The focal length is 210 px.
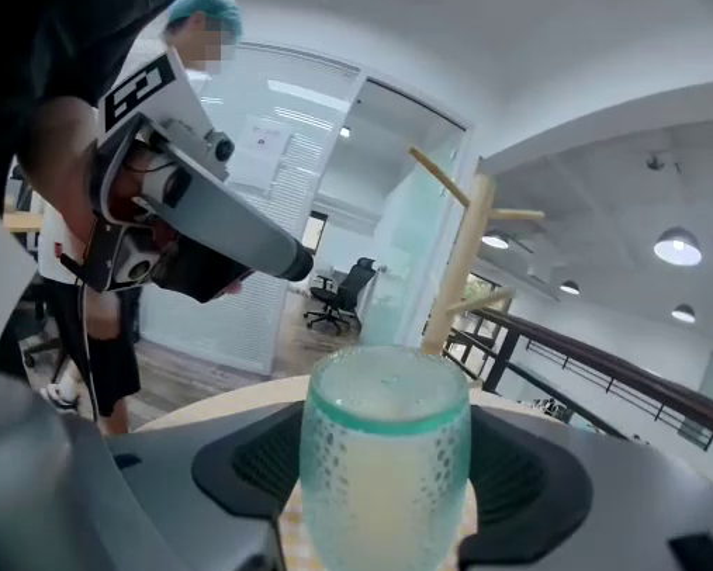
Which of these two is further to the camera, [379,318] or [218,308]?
[379,318]

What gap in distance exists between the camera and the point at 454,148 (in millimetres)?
1507

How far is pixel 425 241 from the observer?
63.58 inches

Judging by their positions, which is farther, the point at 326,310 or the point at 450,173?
the point at 326,310

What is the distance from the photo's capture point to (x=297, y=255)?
11.4cm

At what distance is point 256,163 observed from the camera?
1.291 metres

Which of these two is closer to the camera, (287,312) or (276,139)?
(276,139)

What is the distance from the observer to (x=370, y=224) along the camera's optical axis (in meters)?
4.428

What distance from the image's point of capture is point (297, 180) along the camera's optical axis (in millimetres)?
1351

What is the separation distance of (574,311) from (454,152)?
611.5 cm

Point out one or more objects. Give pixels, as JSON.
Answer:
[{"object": "cup", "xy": [384, 454]}]

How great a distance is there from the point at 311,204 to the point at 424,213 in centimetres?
99.6

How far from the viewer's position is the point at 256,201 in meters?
1.340

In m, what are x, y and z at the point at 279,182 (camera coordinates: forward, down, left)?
(1.339, -0.682, 0.519)

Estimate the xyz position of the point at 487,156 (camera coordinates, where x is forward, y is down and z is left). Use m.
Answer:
(1.394, -1.070, -1.010)

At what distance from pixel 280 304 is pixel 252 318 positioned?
230mm

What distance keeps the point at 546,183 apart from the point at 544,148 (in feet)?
9.090

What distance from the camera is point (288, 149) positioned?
1.308 meters
